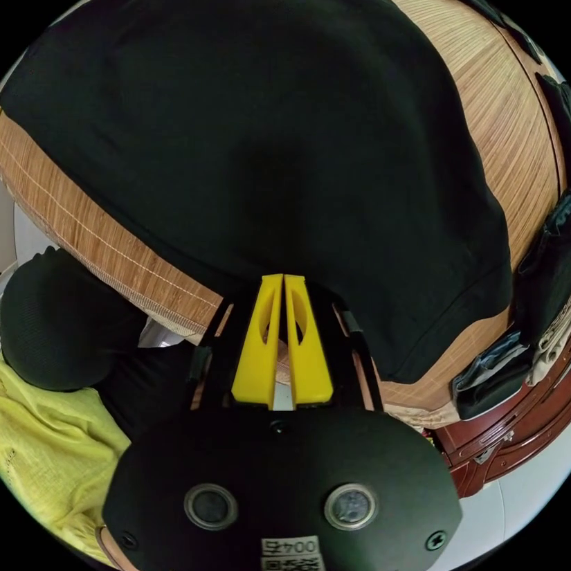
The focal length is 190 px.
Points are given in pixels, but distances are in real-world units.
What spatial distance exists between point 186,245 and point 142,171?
8.8cm

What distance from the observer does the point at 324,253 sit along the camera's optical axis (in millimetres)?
198

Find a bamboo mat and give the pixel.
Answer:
(506, 86)

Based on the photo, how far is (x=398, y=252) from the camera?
0.20 m

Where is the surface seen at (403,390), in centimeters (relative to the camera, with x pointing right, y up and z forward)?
(34.1, -30.4, 45.3)

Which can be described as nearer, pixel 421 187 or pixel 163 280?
pixel 421 187

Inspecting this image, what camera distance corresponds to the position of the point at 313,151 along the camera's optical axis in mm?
145

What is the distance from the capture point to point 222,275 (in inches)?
8.02

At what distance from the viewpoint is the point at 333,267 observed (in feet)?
0.68

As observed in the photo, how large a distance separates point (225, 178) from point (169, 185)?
5.4 centimetres

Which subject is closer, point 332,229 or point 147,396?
point 332,229

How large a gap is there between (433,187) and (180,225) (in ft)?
0.88

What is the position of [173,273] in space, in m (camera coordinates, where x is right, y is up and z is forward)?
(-0.136, 0.015, 0.213)

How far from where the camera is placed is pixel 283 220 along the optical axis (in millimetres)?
177

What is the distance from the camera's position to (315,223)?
0.593ft

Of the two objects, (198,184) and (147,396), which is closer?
(198,184)

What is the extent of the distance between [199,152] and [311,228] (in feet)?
0.41

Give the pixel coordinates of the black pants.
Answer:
(256, 121)

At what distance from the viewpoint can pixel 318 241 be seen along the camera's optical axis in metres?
0.19
